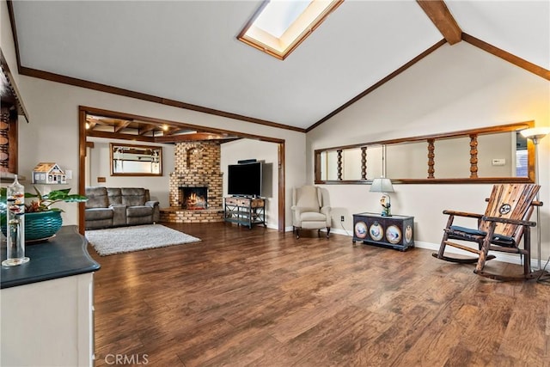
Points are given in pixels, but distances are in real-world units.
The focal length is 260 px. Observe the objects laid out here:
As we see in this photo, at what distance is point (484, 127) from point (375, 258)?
7.63ft

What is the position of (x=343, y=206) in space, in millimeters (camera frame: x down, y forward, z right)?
(459, 5234, 1350)

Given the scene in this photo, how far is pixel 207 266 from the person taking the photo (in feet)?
10.5

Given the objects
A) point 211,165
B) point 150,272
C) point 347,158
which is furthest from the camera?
point 211,165

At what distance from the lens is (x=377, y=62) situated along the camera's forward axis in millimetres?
4027

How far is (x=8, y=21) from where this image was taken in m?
2.15

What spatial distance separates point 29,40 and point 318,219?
448 cm

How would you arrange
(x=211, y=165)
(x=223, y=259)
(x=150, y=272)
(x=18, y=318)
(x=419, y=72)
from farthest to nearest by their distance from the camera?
(x=211, y=165)
(x=419, y=72)
(x=223, y=259)
(x=150, y=272)
(x=18, y=318)

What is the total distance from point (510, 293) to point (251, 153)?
17.8ft

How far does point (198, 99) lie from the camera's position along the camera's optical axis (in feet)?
13.3

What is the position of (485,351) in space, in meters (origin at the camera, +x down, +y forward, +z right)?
(1.02, 1.60, 1.27)

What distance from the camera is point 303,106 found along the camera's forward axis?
191 inches

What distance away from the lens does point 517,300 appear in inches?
90.4

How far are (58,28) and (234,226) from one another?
472cm

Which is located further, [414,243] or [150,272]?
[414,243]

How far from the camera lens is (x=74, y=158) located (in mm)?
3182

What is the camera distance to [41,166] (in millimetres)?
2861

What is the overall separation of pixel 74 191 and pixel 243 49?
2.67 meters

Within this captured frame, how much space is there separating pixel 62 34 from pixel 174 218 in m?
4.99

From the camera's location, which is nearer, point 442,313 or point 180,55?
point 442,313

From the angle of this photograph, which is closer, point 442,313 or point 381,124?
point 442,313

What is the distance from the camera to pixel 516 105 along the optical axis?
3404 mm

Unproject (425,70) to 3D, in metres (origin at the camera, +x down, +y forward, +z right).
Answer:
(-1.77, 4.14, 2.36)
